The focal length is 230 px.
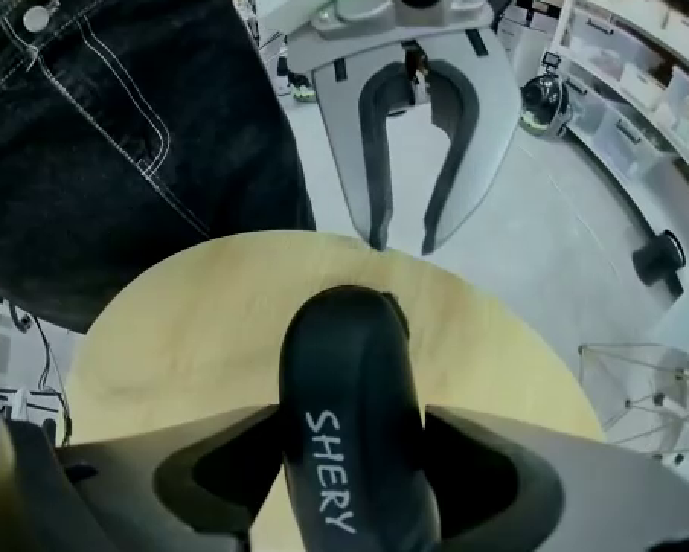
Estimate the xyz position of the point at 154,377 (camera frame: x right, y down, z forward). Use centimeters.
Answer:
(-16.7, 8.6, 15.8)

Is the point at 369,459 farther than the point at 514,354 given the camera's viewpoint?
No

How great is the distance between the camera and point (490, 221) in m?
0.966

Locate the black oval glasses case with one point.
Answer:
[343, 351]

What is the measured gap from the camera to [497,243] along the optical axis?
36.11 inches

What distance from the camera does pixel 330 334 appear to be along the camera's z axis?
96 mm

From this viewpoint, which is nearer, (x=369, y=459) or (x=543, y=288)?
(x=369, y=459)

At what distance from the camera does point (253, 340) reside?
158 mm

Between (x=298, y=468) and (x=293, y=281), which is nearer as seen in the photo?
(x=298, y=468)

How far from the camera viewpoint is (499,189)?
40.45 inches

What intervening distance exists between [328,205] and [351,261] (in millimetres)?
1031

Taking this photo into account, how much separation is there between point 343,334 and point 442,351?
7.9cm

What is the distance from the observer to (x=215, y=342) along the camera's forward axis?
16.2 cm

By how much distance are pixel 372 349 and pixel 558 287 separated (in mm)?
1155

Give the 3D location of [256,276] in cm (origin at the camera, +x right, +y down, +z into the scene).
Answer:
(-6.9, 0.0, 17.6)

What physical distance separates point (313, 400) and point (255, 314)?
99 mm

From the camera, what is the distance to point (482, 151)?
85 mm

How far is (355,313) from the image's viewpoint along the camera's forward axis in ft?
0.328

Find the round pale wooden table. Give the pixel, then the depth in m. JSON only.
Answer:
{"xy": [168, 351], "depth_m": 0.165}
